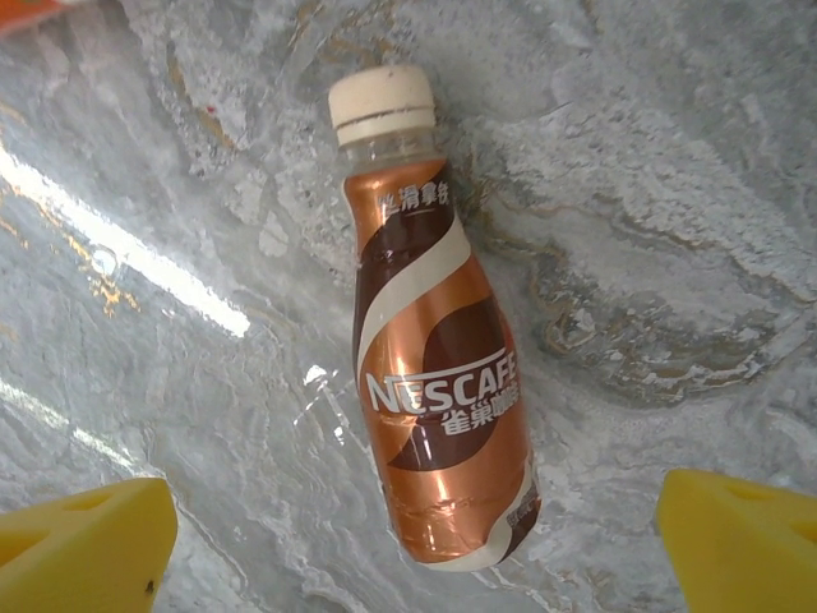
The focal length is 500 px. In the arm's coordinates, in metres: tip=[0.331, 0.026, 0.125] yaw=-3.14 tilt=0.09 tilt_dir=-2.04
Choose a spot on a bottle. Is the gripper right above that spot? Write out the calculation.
Bottle: pixel (435, 354)
Spot straight below the gripper: (404, 356)
Offset right in the image ≈ 0.009 m
Offset up in the image ≈ 0.000 m
Image right, in the arm's axes = (cos(yaw), sin(yaw)) = (cos(-3.14), sin(-3.14)) = (-1.000, -0.002)
Image up, in the arm's axes = (-sin(yaw), cos(yaw)) = (0.002, -1.000)
Move = offset right × image right + offset up × image up = 0.009 × (-1.000, -0.002) + 0.000 × (0.002, -1.000) = (-0.009, 0.000) m
New position = tip + move = (0.331, 0.026) + (-0.009, 0.000) = (0.322, 0.026) m
Length of the move = √((-0.009)² + 0.000²) = 0.009 m
Lined up (within 0.02 m)? 0.009 < 0.02, so yes
